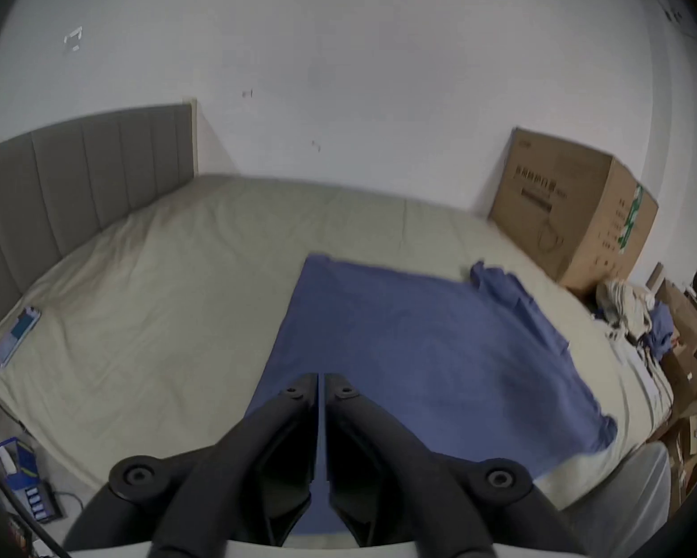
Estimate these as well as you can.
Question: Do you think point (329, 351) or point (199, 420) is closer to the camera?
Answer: Point (199, 420)

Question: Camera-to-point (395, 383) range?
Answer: 0.340 m

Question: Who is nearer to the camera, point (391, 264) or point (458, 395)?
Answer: Point (458, 395)

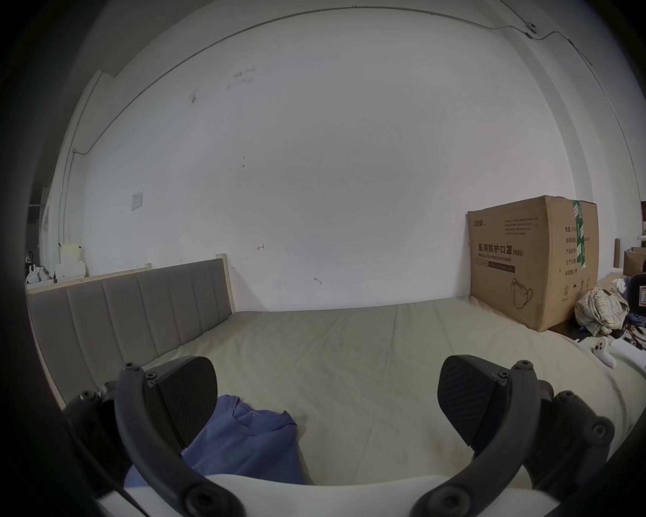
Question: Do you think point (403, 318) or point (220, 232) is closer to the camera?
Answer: Point (403, 318)

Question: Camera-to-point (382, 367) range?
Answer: 0.530 m

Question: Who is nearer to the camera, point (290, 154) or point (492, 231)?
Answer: Point (492, 231)

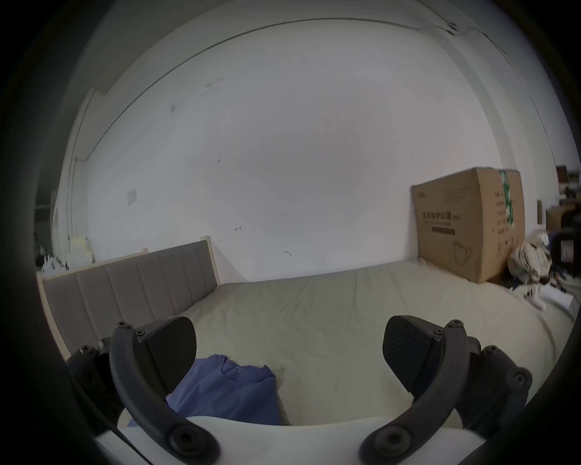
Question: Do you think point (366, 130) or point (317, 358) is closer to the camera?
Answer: Point (317, 358)

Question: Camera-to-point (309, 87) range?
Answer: 1.013 m

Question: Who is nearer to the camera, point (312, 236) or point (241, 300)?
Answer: Point (241, 300)

